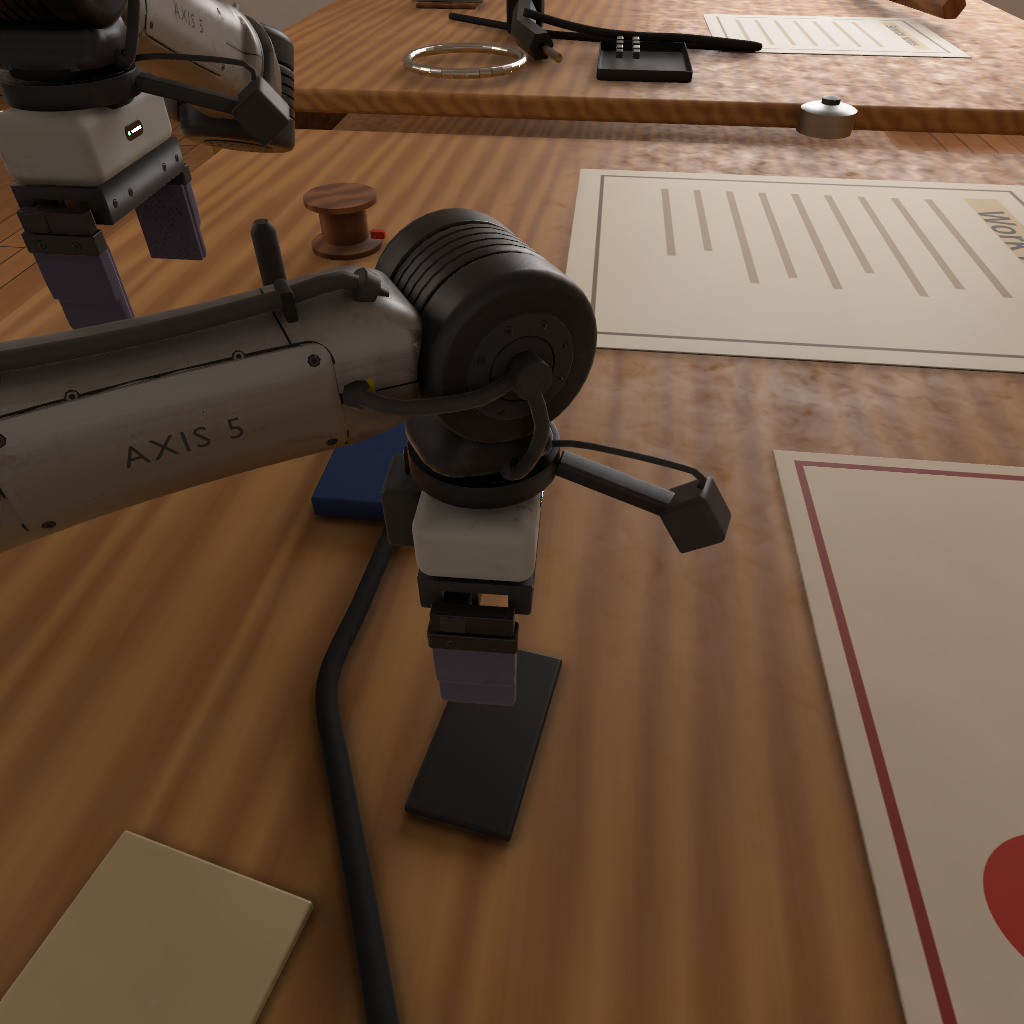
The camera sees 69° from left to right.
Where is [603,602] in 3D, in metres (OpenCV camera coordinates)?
(0.074, 0.073, 0.597)

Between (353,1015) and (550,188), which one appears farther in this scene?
(550,188)

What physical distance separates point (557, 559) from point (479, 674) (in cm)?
28.1

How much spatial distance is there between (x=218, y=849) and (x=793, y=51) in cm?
225.8

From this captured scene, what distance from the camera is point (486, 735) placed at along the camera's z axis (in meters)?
0.50

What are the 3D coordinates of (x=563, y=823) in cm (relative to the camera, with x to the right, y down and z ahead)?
(3.2, 19.5, 46.4)

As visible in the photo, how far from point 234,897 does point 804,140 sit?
356.9 cm

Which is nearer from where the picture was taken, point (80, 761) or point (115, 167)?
point (115, 167)

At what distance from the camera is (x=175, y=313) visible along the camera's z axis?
249mm

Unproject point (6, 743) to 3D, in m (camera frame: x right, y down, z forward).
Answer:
(-0.343, 0.157, 0.504)

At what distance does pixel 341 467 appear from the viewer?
2.260ft

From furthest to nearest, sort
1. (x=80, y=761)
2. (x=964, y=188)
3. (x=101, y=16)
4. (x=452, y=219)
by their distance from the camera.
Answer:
(x=964, y=188), (x=80, y=761), (x=101, y=16), (x=452, y=219)

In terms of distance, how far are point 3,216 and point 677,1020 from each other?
13.303 ft

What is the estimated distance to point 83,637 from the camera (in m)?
0.57

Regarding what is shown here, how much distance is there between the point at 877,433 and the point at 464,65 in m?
1.57

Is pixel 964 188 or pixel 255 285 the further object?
pixel 964 188

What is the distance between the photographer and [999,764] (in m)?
0.49

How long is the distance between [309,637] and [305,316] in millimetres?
371

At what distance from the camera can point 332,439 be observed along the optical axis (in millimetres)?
271

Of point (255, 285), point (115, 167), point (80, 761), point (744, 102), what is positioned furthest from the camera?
point (744, 102)

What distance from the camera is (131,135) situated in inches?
16.56

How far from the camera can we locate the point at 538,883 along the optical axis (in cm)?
43.7

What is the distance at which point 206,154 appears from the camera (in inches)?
154.82
